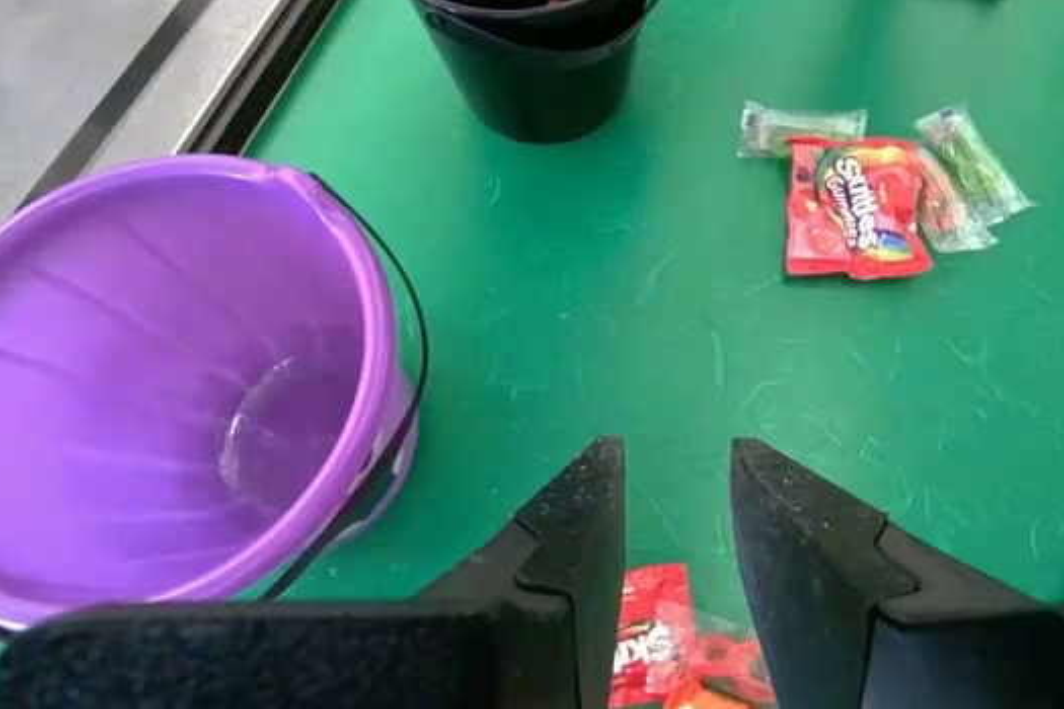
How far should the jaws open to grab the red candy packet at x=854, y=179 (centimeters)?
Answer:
6.8
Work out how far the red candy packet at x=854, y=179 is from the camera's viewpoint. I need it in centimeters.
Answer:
37.1
